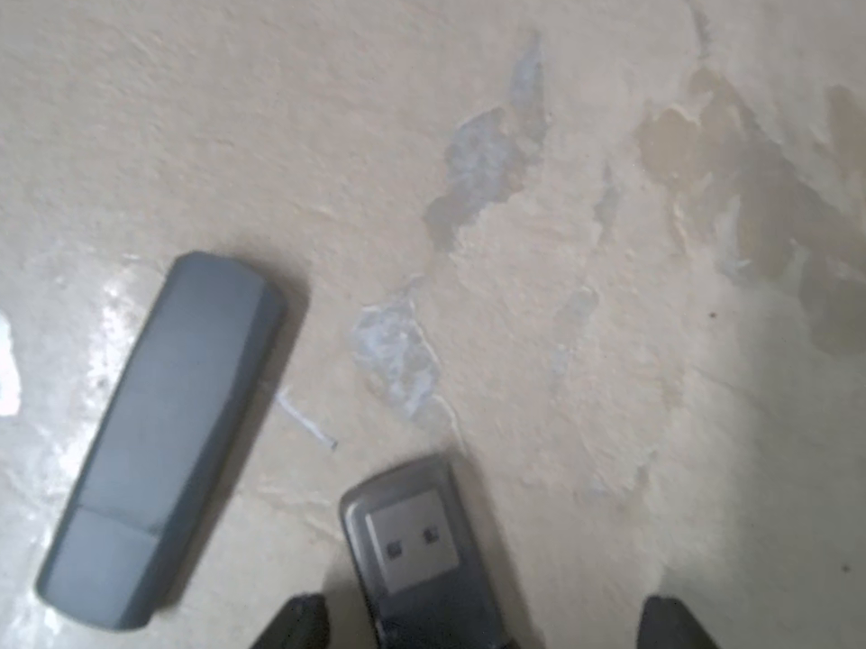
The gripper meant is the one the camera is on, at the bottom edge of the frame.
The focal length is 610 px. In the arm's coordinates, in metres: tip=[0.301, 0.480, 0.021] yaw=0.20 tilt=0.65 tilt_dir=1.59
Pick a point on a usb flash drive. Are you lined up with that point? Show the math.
Usb flash drive: pixel (425, 562)
Where the gripper would land, going straight down: (488, 637)
Gap right in the picture ~ -0.010 m
Gap up in the picture ~ 0.010 m
Picture right, in the arm's axes = (cos(yaw), sin(yaw)) = (cos(0.20), sin(0.20)) = (0.980, 0.199)
Picture up, in the arm's axes = (-sin(yaw), cos(yaw)) = (-0.199, 0.980)
Move = gap right * picture right + gap up * picture up = -0.010 * (0.980, 0.199) + 0.010 * (-0.199, 0.980) = (-0.012, 0.008) m
New position = tip + move = (0.301, 0.480) + (-0.012, 0.008) = (0.289, 0.488) m
Length of the move = sqrt((-0.012)**2 + 0.008**2) = 0.014 m
Lined up (within 0.02 m)? 0.014 < 0.02, so yes
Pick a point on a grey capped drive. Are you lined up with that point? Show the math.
Grey capped drive: pixel (168, 430)
Where the gripper would land, going straight down: (488, 637)
Gap right in the picture ~ -0.050 m
Gap up in the picture ~ 0.029 m
Picture right, in the arm's axes = (cos(yaw), sin(yaw)) = (cos(0.20), sin(0.20)) = (0.980, 0.199)
Picture up, in the arm's axes = (-sin(yaw), cos(yaw)) = (-0.199, 0.980)
Move = gap right * picture right + gap up * picture up = -0.050 * (0.980, 0.199) + 0.029 * (-0.199, 0.980) = (-0.055, 0.018) m
New position = tip + move = (0.301, 0.480) + (-0.055, 0.018) = (0.246, 0.498) m
Length of the move = sqrt((-0.055)**2 + 0.018**2) = 0.058 m
Lined up (within 0.02 m)? 0.058 >= 0.02, so no
